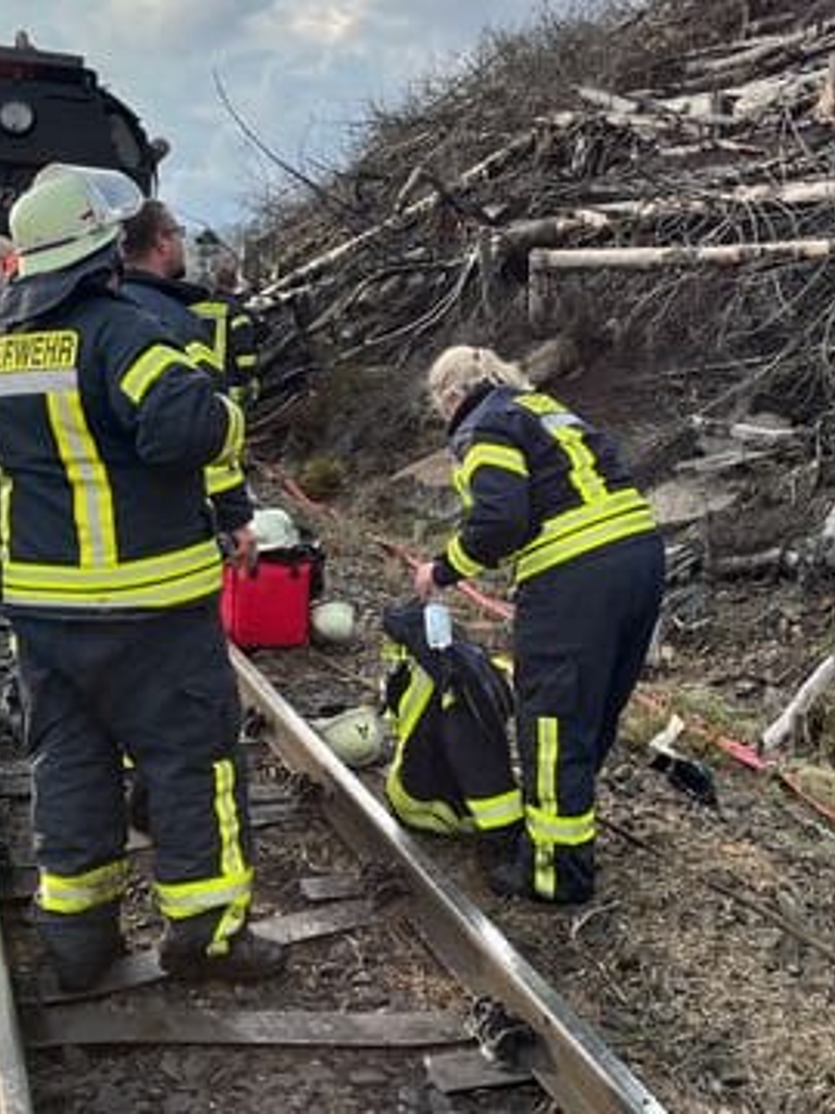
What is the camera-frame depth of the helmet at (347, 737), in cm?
596.1
